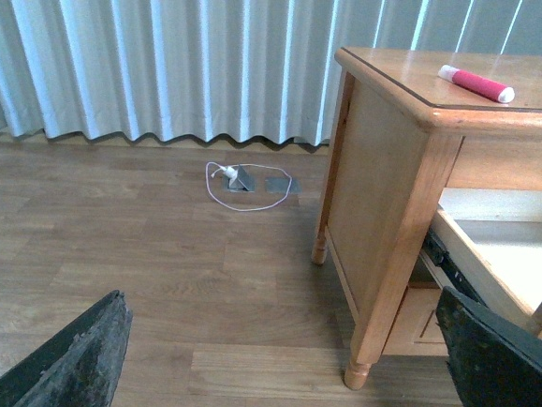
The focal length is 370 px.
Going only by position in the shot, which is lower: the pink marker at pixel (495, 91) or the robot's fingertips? The robot's fingertips
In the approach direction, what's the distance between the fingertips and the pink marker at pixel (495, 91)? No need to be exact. ~13 in
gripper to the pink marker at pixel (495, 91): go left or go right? Right
